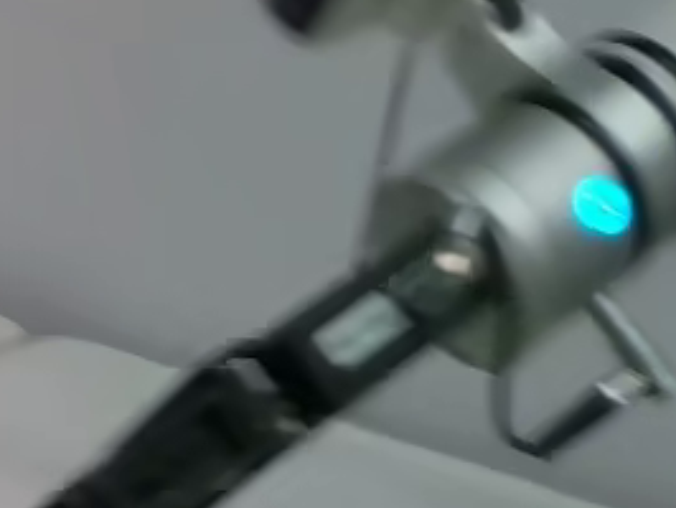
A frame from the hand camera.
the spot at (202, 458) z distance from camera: 14.6 inches
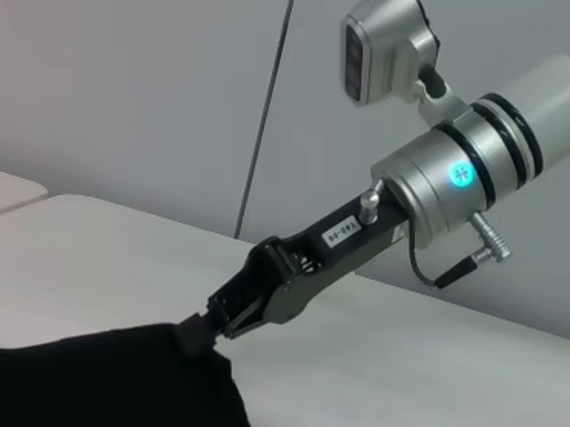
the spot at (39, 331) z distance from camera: 22.7 inches
